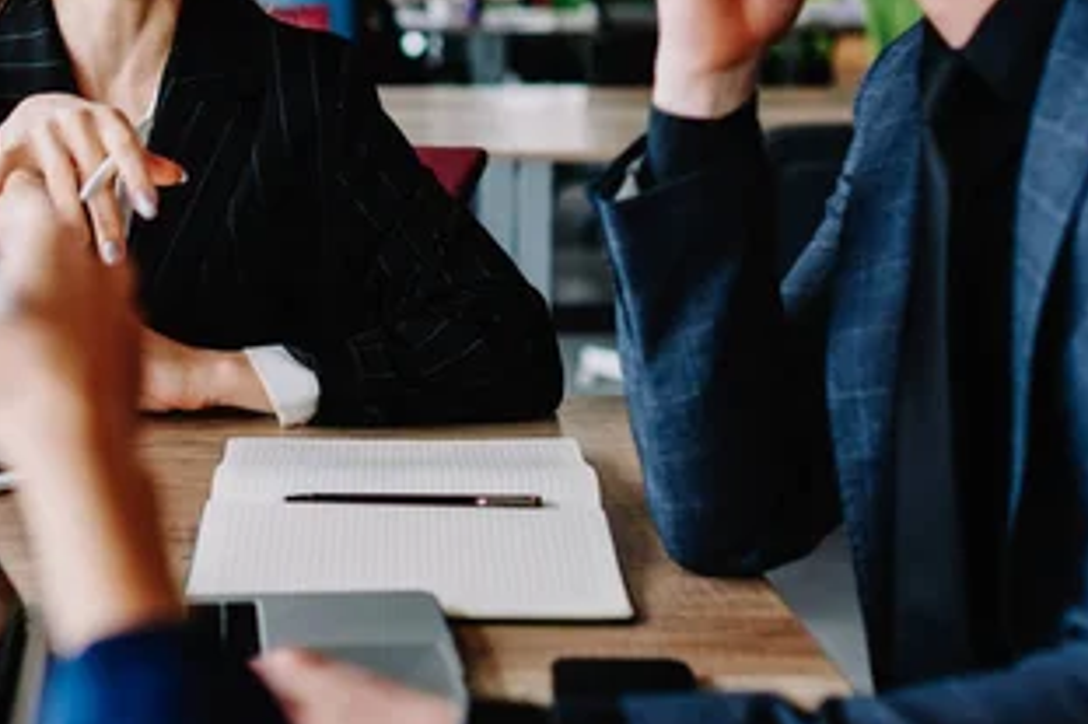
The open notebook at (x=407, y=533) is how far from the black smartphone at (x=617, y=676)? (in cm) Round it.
Looks like 22 cm.
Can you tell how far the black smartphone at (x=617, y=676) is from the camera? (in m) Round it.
Looks like 1.35 m.
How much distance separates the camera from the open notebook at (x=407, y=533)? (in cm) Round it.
155 cm, roughly.
